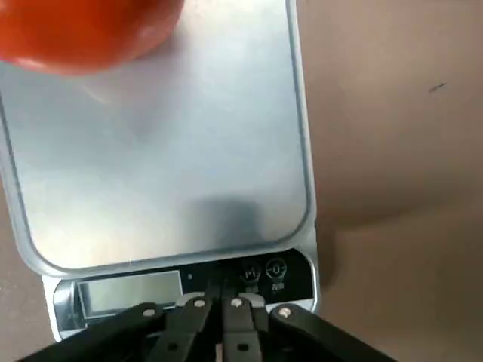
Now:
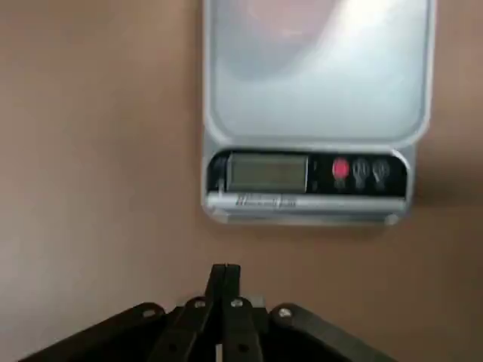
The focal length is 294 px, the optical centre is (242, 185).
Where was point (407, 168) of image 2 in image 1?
[309, 260]
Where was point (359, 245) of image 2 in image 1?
hidden
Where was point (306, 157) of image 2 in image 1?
[176, 270]
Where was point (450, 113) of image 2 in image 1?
[362, 173]
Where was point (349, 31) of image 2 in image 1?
[193, 111]
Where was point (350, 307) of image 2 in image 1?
out of view
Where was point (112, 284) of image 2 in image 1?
out of view
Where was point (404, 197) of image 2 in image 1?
[311, 296]
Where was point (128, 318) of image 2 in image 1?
on the gripper
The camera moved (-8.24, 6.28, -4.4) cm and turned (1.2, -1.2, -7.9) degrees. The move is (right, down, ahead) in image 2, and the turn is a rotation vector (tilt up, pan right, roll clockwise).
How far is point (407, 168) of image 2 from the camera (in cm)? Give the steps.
In image 1: (309, 260)
Lens distortion: small
Without the rotation = (309, 260) rotated by (-1.2, 1.2, 7.9) degrees = (304, 276)
Disparity in y = 276 - 168 = 108 px
Pixels from centre = 276 - 185 = 91 px
Depth = (focal length * move down - pixels from centre * move ahead) / disparity = (294 * 6.28 - 91 * (-4.4)) / 108 = (1846.32 - (-400.4)) / 108 = 2246.72 / 108 = 20.8 cm
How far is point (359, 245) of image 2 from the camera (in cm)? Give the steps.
In image 1: hidden, so can't triangulate
Depth by eye: about 23.0 cm
